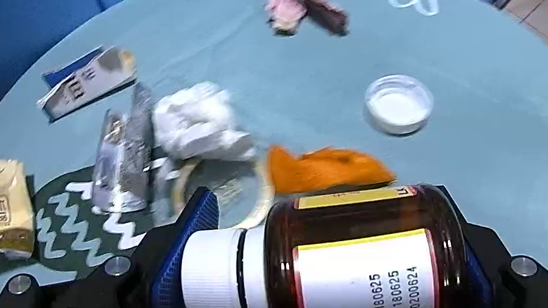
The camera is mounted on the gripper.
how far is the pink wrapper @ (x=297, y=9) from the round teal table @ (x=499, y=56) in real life 166 mm.
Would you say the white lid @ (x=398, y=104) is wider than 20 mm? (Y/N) Y.
